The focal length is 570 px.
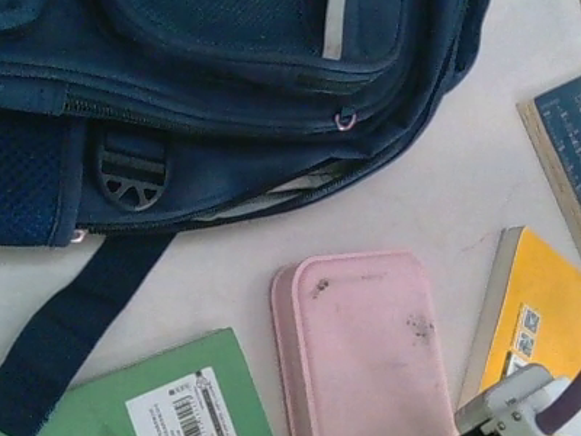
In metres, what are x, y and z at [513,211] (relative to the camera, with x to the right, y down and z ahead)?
(0.165, -0.005, 0.415)

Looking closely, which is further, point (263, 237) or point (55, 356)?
point (263, 237)

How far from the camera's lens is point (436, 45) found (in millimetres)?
309

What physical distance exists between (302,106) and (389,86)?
0.061 meters

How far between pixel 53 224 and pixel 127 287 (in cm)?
4.9

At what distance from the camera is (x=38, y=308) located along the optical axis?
23.6cm

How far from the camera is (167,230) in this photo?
0.870 feet

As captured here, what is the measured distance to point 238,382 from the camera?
0.263m

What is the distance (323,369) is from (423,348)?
0.066 metres

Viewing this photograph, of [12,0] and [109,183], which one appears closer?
[12,0]

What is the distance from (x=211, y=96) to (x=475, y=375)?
0.768ft

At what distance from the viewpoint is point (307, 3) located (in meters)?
0.267

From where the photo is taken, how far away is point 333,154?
28.9 centimetres

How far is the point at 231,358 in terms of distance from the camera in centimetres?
26.5

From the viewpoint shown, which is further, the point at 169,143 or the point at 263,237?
the point at 263,237

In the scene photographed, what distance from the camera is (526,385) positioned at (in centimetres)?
21.2

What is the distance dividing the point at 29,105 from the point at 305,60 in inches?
4.15

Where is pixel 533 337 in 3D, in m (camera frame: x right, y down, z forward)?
(0.163, 0.080, 0.370)

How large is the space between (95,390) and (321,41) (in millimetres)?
177

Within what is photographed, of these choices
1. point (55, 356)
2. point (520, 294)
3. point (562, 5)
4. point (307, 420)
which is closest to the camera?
point (55, 356)

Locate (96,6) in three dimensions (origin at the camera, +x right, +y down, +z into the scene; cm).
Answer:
(-7.0, -7.6, 21.5)

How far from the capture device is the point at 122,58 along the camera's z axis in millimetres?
222

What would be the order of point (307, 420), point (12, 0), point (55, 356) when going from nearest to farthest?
1. point (12, 0)
2. point (55, 356)
3. point (307, 420)
